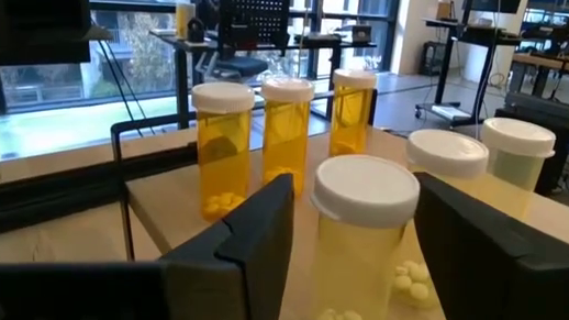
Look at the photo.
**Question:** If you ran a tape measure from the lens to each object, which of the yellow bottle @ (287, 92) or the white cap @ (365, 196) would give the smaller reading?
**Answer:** the white cap

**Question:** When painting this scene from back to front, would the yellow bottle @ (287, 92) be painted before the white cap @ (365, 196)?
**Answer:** yes

